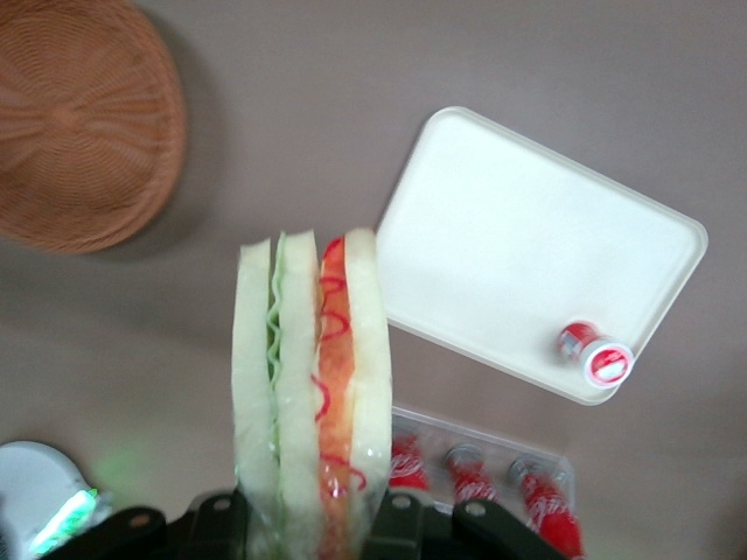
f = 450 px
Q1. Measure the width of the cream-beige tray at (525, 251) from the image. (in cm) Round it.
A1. 27 cm

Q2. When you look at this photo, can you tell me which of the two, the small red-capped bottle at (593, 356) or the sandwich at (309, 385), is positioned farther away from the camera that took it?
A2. The small red-capped bottle

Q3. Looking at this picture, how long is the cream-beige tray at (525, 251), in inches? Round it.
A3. 15 in

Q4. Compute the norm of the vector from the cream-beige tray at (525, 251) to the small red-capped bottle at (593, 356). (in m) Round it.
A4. 0.14 m

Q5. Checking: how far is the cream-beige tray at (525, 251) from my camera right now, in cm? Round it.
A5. 55 cm

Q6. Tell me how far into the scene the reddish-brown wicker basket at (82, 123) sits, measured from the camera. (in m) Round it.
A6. 0.50 m

